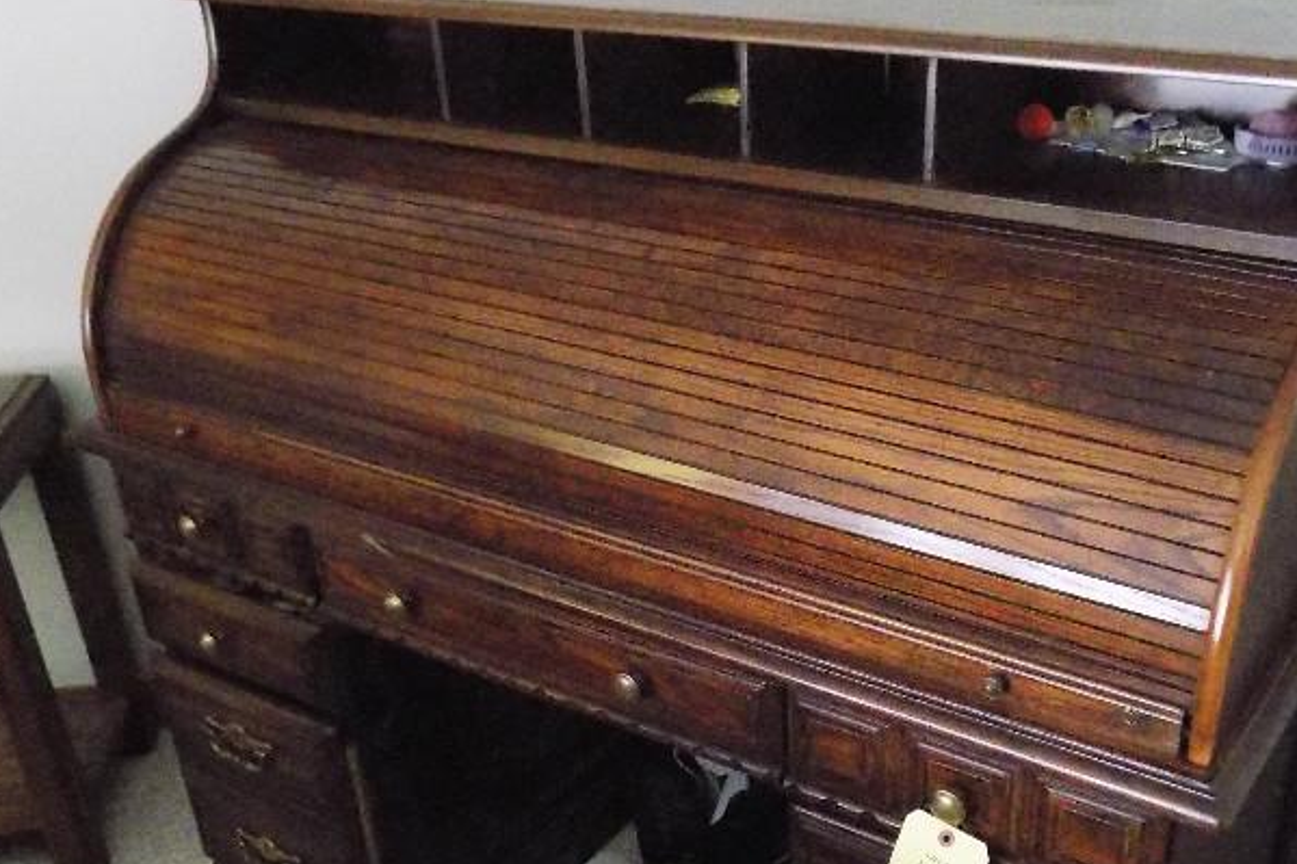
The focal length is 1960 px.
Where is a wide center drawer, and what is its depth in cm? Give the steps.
Pixel: (557, 652)
Edges: (323, 566), (782, 735)
Size in pixels = √((782 - 323)² + (735 - 566)²) = 489 px
Actual size ≈ 41.9 cm
Distance from the camera = focal length · actual size / size in pixels = 1960 · 41.9 / 489 = 167.9 cm
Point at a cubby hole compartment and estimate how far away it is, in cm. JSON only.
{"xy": [1118, 182], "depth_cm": 153.4}
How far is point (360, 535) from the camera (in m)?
1.75
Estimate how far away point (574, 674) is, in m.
1.68
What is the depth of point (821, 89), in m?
1.67
